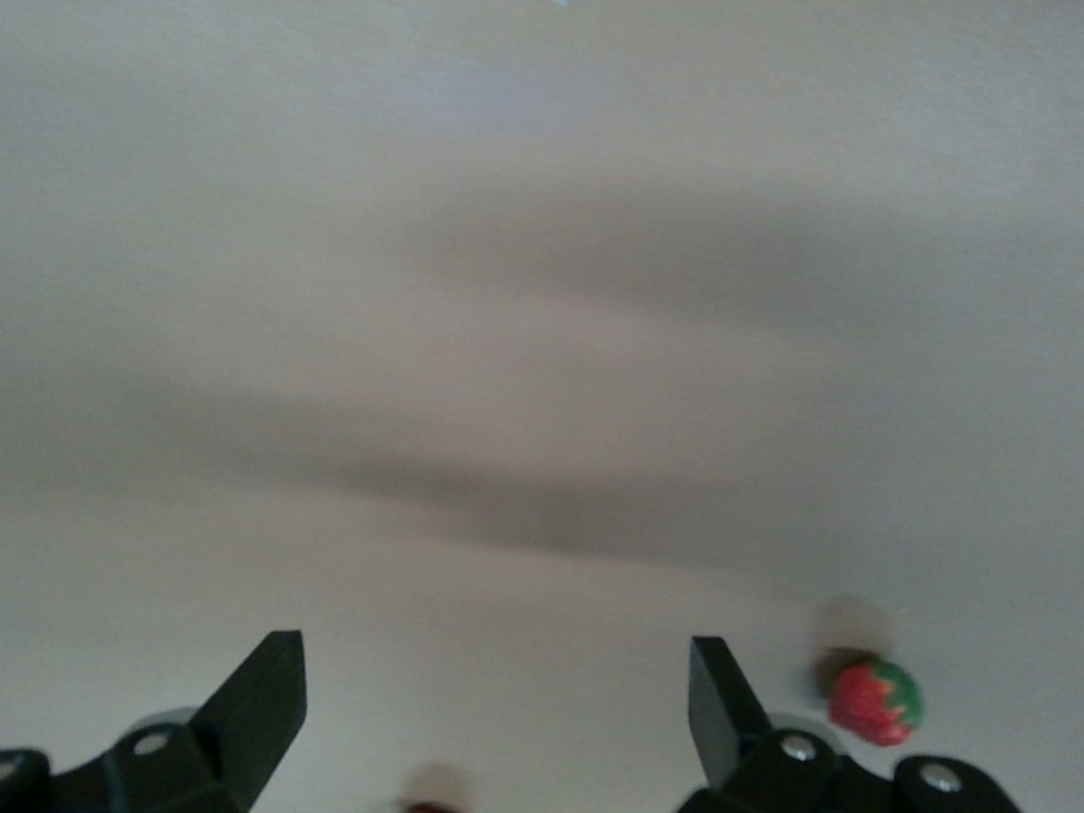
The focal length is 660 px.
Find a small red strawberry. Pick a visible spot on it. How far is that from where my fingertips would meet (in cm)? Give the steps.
Where the fingertips would meet: pixel (503, 647), depth ≈ 16.4 cm
Small red strawberry: pixel (874, 703), depth ≈ 25.5 cm
Forward = object depth − fingertip depth = 25.5 − 16.4 = 9.1 cm
Right of the fingertips ≈ 14.0 cm
Down from the fingertips ≈ 5.6 cm
Straight-line distance = √(forward² + right² + down²) = √(9.1² + 14.0² + 5.6²) = 17.6 cm
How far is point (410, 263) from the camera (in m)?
0.206
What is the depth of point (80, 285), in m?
0.209
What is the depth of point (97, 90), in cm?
18.6
